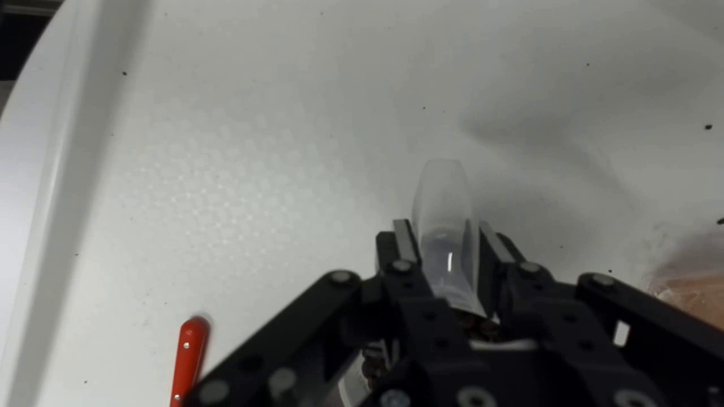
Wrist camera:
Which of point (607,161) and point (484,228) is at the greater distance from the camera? point (607,161)
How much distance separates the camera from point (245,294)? 280 mm
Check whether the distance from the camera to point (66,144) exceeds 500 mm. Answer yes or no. no
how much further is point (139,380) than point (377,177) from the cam 80 mm
